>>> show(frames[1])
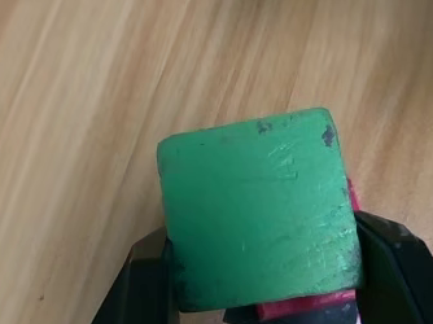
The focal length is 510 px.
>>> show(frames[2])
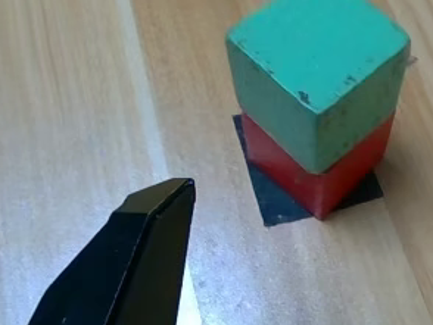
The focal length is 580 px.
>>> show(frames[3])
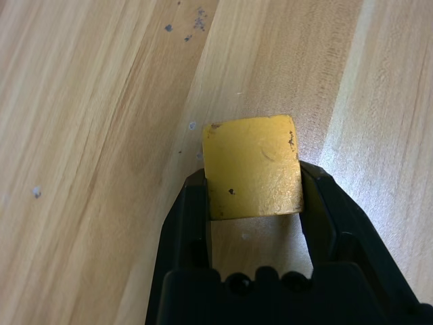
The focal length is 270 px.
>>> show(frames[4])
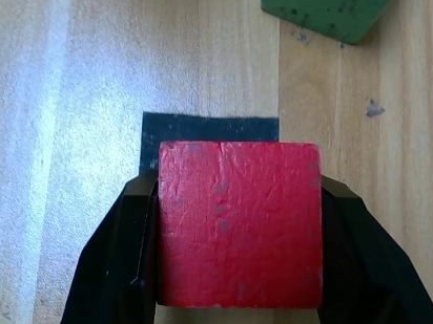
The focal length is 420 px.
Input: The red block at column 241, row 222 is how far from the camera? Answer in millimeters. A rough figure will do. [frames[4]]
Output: around 103 millimetres
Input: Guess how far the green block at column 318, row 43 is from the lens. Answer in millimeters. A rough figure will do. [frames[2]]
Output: around 172 millimetres
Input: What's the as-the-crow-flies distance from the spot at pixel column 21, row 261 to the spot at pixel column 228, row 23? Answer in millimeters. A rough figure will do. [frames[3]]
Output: around 184 millimetres
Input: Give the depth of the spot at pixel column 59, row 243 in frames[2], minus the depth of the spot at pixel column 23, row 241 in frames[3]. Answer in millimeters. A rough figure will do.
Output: 78 millimetres
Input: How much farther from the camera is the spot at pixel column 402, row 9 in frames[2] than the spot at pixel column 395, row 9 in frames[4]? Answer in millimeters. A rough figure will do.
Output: 106 millimetres
